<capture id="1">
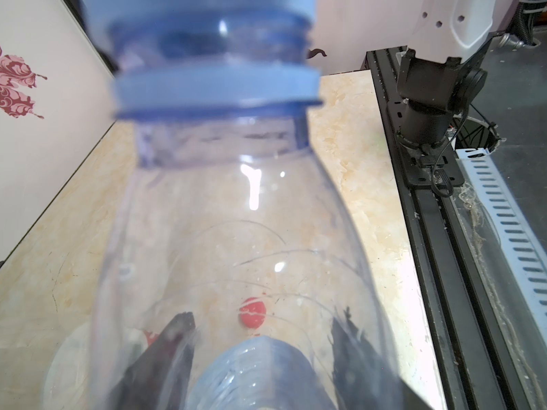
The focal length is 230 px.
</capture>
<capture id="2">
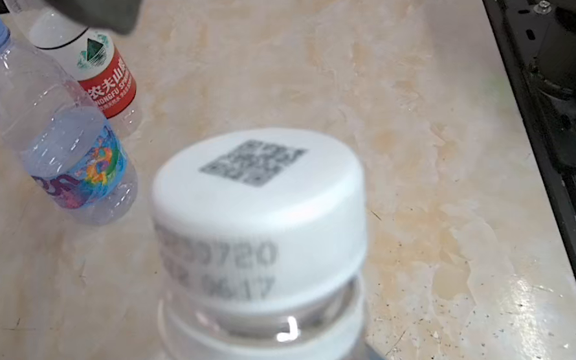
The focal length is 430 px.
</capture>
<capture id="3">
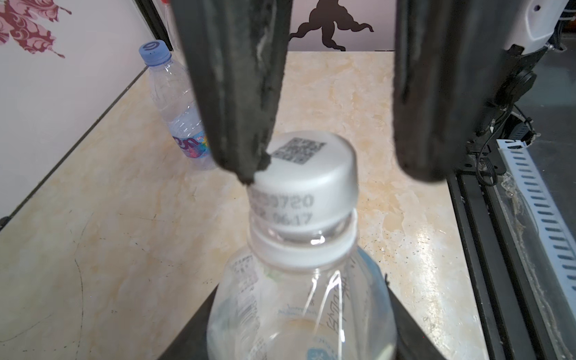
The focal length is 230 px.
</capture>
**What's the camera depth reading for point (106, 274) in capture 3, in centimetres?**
About 34.0 centimetres from the camera.

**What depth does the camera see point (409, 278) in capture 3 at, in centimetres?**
28.6 centimetres.

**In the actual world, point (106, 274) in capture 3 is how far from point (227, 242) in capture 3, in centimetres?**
It's about 16.9 centimetres.

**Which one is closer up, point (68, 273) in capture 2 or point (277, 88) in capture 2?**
Point (68, 273) in capture 2.

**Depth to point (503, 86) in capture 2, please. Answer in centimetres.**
I'd estimate 44.1 centimetres.

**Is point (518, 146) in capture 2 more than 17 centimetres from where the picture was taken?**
Yes.

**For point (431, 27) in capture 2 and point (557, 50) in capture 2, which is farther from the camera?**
Farther: point (431, 27) in capture 2

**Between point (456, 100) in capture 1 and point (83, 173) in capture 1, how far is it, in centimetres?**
Just about 72.5 centimetres.

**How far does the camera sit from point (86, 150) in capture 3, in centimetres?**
Looks like 48.4 centimetres.

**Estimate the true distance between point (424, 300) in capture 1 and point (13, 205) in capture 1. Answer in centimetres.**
About 75.6 centimetres.

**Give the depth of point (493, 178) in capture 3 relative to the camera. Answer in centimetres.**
About 33.0 centimetres.

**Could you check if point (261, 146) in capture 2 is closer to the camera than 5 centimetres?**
No.

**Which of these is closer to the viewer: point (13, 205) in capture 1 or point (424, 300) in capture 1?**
Point (424, 300) in capture 1, by the look of it.

